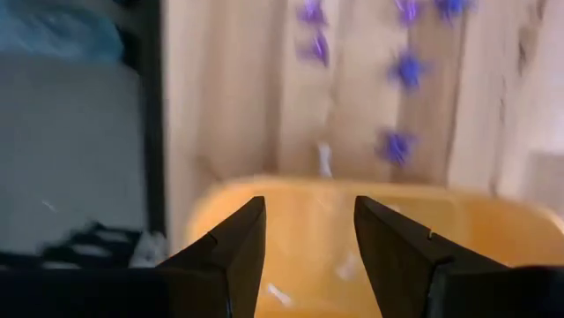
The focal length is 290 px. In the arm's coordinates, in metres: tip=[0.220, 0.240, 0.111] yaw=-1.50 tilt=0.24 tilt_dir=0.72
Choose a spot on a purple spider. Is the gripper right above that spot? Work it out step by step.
Purple spider: pixel (310, 13)
Spot straight below the gripper: (323, 157)
Error right in the picture: about -0.011 m
Error up in the picture: about 0.106 m
Picture right, in the arm's axes = (cos(yaw), sin(yaw)) = (cos(-1.50), sin(-1.50)) = (0.071, -0.997)
Picture up, in the arm's axes = (-sin(yaw), cos(yaw)) = (0.997, 0.071)
Move = error right * picture right + error up * picture up = -0.011 * (0.071, -0.997) + 0.106 * (0.997, 0.071) = (0.105, 0.018) m
Target = tip + move = (0.220, 0.240) + (0.105, 0.018) = (0.325, 0.258) m
Distance to move = sqrt(0.105^2 + 0.018^2) = 0.107 m
Lined up (within 0.02 m)? 0.107 >= 0.02, so no
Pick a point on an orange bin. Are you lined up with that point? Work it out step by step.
Orange bin: pixel (314, 283)
Spot straight below the gripper: (323, 157)
Error right in the picture: about -0.004 m
Error up in the picture: about -0.105 m
Picture right, in the arm's axes = (cos(yaw), sin(yaw)) = (cos(-1.50), sin(-1.50)) = (0.071, -0.997)
Picture up, in the arm's axes = (-sin(yaw), cos(yaw)) = (0.997, 0.071)
Move = error right * picture right + error up * picture up = -0.004 * (0.071, -0.997) + (-0.105) * (0.997, 0.071) = (-0.105, -0.003) m
Target = tip + move = (0.220, 0.240) + (-0.105, -0.003) = (0.115, 0.237) m
Distance to move = sqrt((-0.105)^2 + (-0.003)^2) = 0.105 m
Lined up (within 0.02 m)? 0.105 >= 0.02, so no
